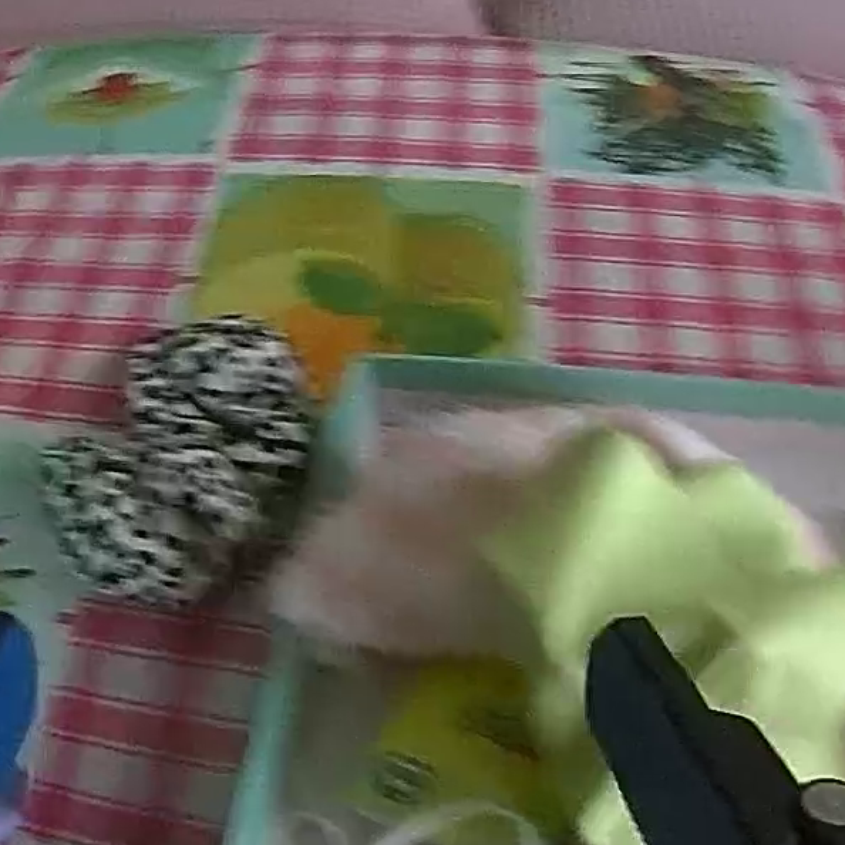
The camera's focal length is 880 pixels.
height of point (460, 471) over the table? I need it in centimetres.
about 5.1 cm
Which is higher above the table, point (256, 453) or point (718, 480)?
point (718, 480)
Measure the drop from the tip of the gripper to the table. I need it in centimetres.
about 9.0 cm
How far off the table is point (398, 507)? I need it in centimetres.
about 4.8 cm
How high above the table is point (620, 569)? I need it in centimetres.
about 7.3 cm
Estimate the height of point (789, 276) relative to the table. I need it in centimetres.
about 0.0 cm
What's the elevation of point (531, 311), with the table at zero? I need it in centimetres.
about 0.0 cm
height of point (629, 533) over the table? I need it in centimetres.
about 7.3 cm
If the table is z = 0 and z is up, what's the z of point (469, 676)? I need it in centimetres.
about 2.7 cm
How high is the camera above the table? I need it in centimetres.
about 21.6 cm
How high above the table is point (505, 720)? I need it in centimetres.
about 2.8 cm
